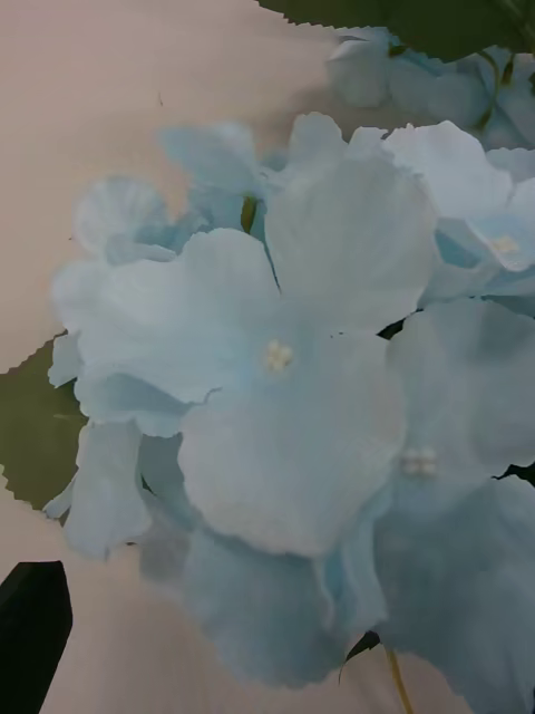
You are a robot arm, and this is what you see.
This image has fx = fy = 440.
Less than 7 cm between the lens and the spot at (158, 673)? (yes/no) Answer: no
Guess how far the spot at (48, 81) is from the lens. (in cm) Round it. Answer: roughly 19 cm
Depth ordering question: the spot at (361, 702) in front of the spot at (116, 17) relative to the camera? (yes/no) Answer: yes
